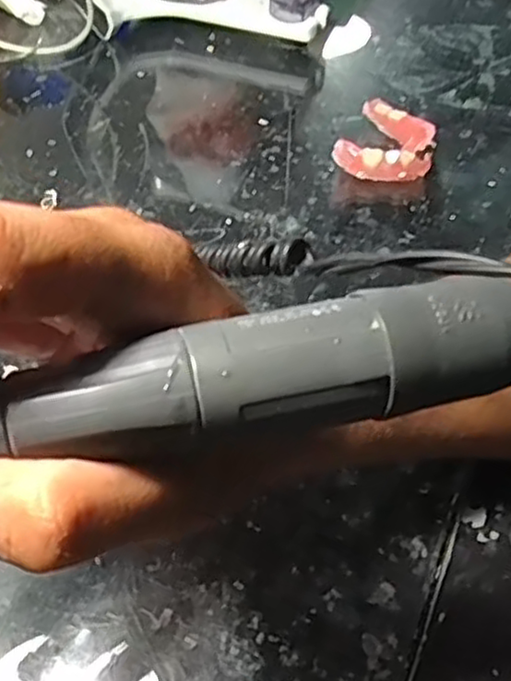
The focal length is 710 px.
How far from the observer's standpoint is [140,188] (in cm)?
39.9

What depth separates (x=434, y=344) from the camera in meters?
0.15

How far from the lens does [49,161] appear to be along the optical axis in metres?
0.41

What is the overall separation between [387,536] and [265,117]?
27.5cm

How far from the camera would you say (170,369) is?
13.8 cm

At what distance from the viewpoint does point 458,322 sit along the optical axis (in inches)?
5.89

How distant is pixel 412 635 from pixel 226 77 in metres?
0.40

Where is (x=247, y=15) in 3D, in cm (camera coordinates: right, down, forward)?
(-0.6, -21.4, 48.4)

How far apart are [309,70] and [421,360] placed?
1.297ft

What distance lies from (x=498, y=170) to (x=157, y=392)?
1.065 ft

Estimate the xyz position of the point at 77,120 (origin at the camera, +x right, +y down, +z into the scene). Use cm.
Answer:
(-11.1, -13.5, 44.3)

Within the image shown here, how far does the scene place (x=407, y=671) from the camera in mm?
235

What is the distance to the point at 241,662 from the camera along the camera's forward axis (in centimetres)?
23.4

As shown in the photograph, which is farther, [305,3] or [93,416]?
[305,3]

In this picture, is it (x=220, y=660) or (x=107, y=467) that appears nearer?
(x=107, y=467)

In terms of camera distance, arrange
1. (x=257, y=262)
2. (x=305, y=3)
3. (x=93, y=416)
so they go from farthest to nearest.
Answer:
1. (x=305, y=3)
2. (x=257, y=262)
3. (x=93, y=416)

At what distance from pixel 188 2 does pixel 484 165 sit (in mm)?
232

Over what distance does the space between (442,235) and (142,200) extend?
16.1 centimetres

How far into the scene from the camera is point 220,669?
233mm

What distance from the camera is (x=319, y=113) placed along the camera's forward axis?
444 mm

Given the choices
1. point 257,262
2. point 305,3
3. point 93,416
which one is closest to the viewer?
point 93,416

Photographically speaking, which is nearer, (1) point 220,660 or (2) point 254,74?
(1) point 220,660

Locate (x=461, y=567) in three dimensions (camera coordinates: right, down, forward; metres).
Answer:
(0.074, 0.083, 0.258)
